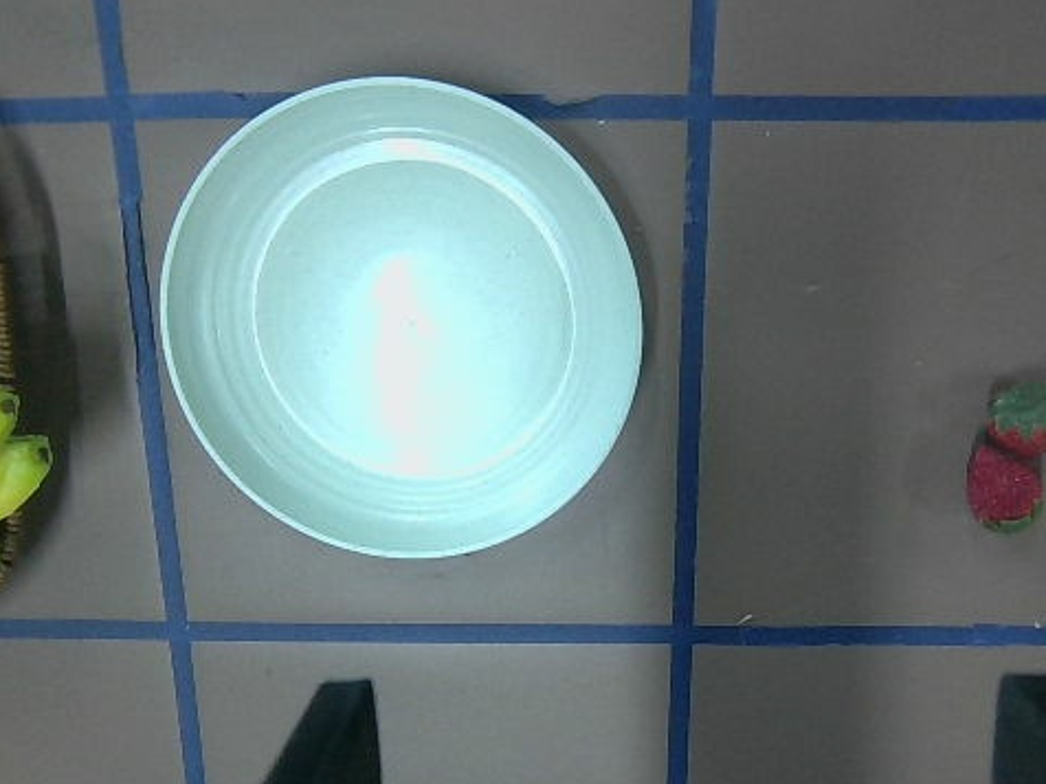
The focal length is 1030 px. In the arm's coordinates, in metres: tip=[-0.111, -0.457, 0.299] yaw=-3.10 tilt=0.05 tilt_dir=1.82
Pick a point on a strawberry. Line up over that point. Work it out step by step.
Strawberry: pixel (1025, 413)
Spot straight below the gripper: (644, 362)
Offset right in the picture: about 0.159 m
Offset up in the picture: about -0.021 m
Picture right, in the arm's axes = (cos(yaw), sin(yaw)) = (cos(-3.10), sin(-3.10)) = (-0.999, -0.042)
Picture up, in the arm's axes = (-sin(yaw), cos(yaw)) = (0.042, -0.999)
Move = offset right * picture right + offset up * picture up = 0.159 * (-0.999, -0.042) + (-0.021) * (0.042, -0.999) = (-0.160, 0.014) m
New position = tip + move = (-0.111, -0.457) + (-0.160, 0.014) = (-0.271, -0.443) m
Length of the move = sqrt((-0.160)^2 + 0.014^2) = 0.161 m
Lined up before the move (within 0.02 m)? 0.161 >= 0.02, so no
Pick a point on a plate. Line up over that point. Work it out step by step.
Plate: pixel (401, 310)
Spot straight below the gripper: (644, 362)
Offset right in the picture: about -0.103 m
Offset up in the picture: about 0.026 m
Picture right, in the arm's axes = (cos(yaw), sin(yaw)) = (cos(-3.10), sin(-3.10)) = (-0.999, -0.042)
Picture up, in the arm's axes = (-sin(yaw), cos(yaw)) = (0.042, -0.999)
Move = offset right * picture right + offset up * picture up = -0.103 * (-0.999, -0.042) + 0.026 * (0.042, -0.999) = (0.104, -0.022) m
New position = tip + move = (-0.111, -0.457) + (0.104, -0.022) = (-0.007, -0.479) m
Length of the move = sqrt(0.104^2 + (-0.022)^2) = 0.106 m
Lined up before the move (within 0.02 m)? 0.106 >= 0.02, so no
